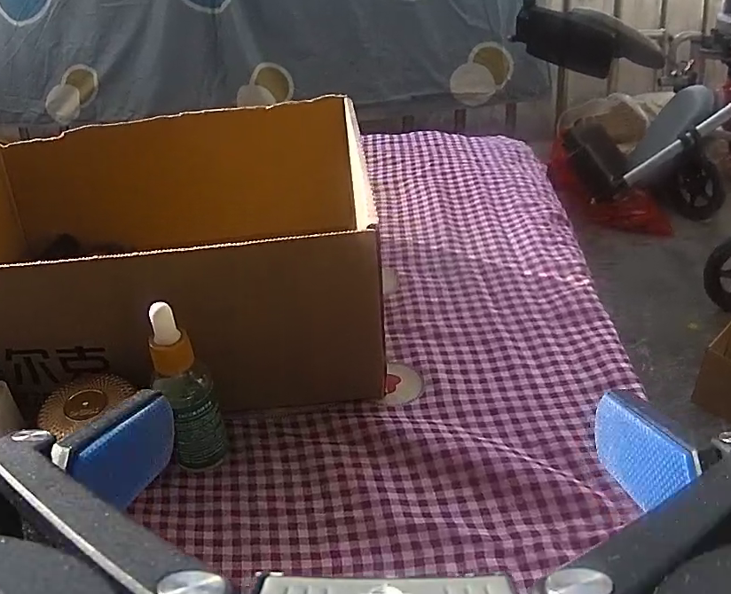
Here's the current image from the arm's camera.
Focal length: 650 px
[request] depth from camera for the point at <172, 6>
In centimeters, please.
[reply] 149.0
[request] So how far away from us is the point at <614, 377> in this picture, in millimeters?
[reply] 355
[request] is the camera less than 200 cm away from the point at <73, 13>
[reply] yes
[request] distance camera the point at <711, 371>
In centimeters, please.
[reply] 89.8
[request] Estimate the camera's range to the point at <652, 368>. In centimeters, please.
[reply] 100.8
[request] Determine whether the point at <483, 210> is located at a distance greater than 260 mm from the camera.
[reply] yes
